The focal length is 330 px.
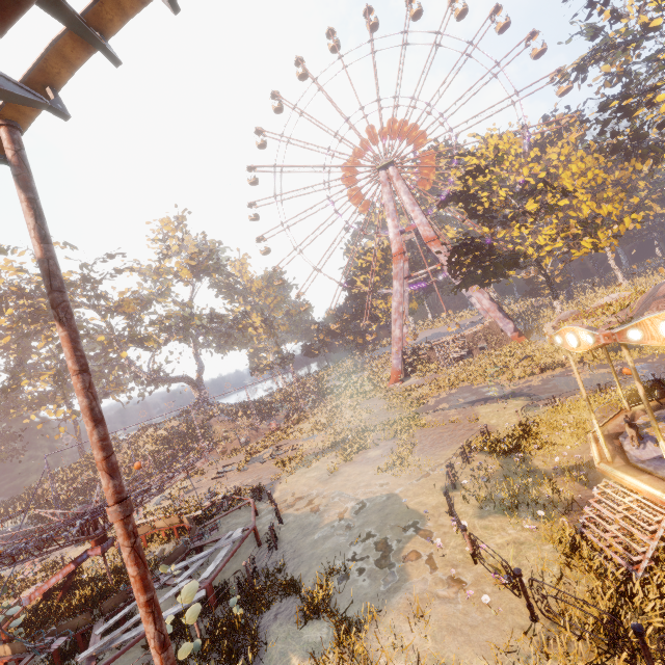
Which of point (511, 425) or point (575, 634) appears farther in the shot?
point (511, 425)

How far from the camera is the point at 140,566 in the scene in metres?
3.09

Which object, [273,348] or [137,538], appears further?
[273,348]

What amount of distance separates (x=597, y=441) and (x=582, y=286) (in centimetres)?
7801

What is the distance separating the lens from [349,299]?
57.6m

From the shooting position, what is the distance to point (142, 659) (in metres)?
9.65

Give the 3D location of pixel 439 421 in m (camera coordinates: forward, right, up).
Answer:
(21.20, 6.79, -5.67)

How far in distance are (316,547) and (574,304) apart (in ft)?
192

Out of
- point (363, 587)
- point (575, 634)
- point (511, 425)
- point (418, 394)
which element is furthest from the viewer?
point (418, 394)

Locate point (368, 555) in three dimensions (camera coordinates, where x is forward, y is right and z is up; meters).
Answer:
(10.55, 1.14, -7.07)

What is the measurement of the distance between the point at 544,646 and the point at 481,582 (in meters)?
2.17

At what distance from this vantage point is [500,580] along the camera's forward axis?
7.65 metres

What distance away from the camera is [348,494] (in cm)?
1534

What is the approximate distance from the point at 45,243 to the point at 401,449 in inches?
670

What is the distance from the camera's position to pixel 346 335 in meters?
64.5

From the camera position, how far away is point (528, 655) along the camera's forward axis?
614 centimetres

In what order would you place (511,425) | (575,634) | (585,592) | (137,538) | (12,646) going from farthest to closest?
1. (511,425)
2. (12,646)
3. (585,592)
4. (575,634)
5. (137,538)

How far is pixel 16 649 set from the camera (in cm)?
1003

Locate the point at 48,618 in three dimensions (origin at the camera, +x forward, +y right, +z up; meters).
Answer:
(12.20, -10.42, -10.50)

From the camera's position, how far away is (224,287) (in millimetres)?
74625

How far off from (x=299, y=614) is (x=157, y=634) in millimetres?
7811

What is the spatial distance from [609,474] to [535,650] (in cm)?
454

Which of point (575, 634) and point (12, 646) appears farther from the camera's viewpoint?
point (12, 646)
